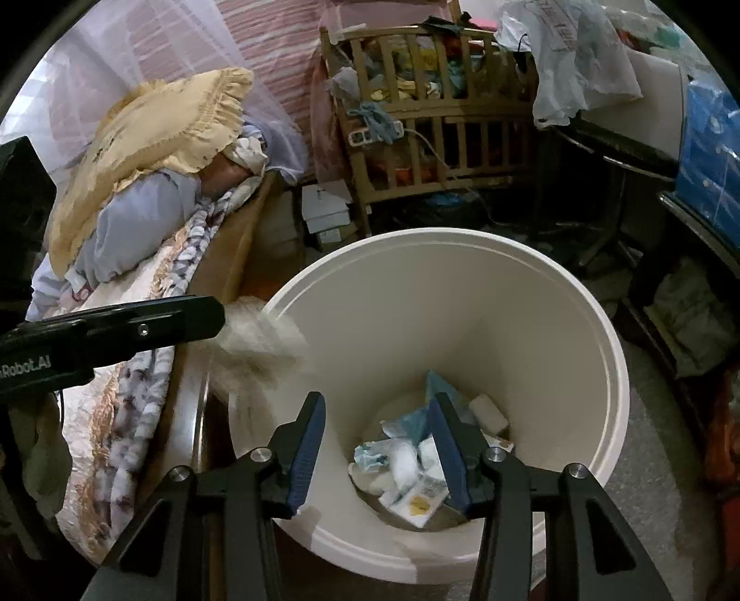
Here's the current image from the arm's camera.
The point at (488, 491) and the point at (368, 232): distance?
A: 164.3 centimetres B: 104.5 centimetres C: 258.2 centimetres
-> B
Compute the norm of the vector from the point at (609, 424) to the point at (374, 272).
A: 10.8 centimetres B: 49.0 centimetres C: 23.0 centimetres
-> C
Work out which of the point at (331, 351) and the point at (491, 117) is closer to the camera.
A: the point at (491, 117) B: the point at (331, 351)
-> B
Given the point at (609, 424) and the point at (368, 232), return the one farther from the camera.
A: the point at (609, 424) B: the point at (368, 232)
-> B
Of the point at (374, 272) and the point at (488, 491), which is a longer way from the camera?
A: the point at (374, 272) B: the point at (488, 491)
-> A
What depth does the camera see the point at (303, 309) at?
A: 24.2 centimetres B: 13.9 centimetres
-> A
